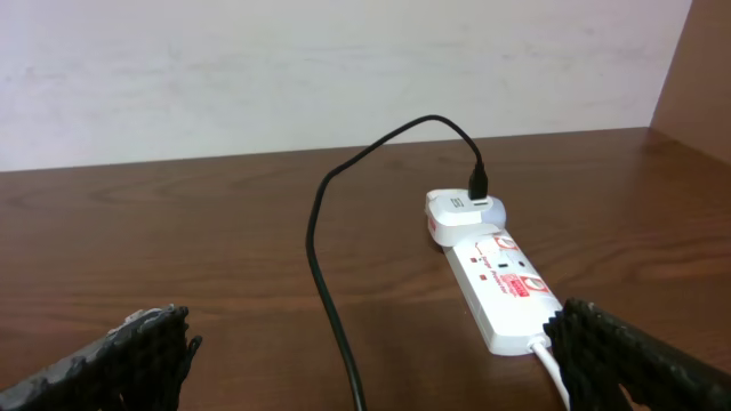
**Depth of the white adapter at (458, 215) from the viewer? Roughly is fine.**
The camera is 34 cm from the white adapter at (458, 215).

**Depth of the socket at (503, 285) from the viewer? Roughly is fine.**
The camera is 30 cm from the socket at (503, 285).

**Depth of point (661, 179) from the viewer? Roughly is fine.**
The camera is 49 cm from point (661, 179).

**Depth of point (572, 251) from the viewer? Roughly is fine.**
The camera is 37 cm from point (572, 251).

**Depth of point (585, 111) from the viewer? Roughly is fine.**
The camera is 63 cm from point (585, 111).

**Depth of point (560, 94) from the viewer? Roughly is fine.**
The camera is 61 cm from point (560, 94).

